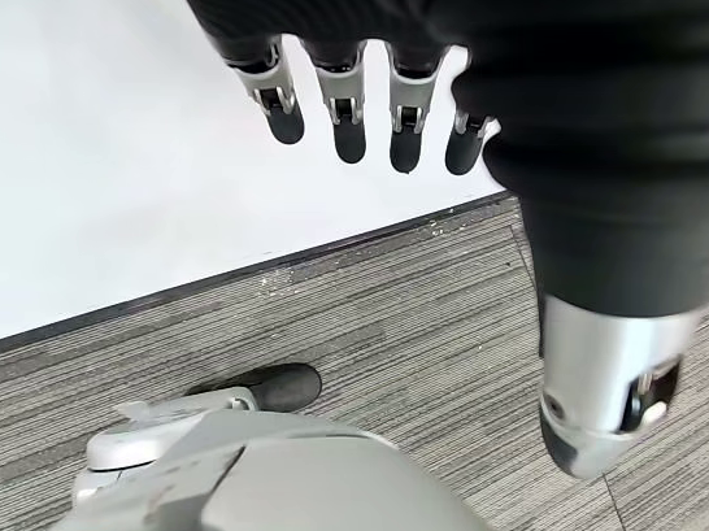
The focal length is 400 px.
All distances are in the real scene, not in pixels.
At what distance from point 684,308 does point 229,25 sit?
9.4cm

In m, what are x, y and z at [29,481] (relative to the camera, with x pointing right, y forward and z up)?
(-0.394, 0.511, -0.262)

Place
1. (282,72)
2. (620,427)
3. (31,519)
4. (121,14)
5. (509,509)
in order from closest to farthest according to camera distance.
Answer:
(620,427), (282,72), (121,14), (31,519), (509,509)

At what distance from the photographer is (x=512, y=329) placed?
2.219ft

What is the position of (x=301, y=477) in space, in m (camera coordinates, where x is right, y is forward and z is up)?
(-0.011, 0.085, -0.044)

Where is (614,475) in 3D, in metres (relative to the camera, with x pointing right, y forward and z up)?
(0.442, 0.666, -0.357)

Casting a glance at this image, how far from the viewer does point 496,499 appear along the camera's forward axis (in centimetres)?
61.8

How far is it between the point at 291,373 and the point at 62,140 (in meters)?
0.38

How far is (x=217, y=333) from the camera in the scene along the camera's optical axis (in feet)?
1.91

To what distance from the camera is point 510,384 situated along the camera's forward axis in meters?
0.66

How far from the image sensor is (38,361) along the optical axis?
53.5cm

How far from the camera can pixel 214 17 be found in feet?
0.27

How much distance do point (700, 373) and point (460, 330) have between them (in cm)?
49.9

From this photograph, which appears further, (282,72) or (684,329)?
(282,72)

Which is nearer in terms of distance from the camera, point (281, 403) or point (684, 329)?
point (684, 329)

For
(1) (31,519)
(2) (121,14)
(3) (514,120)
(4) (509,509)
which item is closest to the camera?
(3) (514,120)

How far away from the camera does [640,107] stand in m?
0.04

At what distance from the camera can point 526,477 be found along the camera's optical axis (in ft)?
2.08

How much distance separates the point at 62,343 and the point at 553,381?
0.62 metres

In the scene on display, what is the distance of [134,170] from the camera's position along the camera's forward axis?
1.145 ft

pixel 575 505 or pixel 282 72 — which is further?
pixel 575 505

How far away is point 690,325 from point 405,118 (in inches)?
5.42

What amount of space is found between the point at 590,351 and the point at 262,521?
65 millimetres
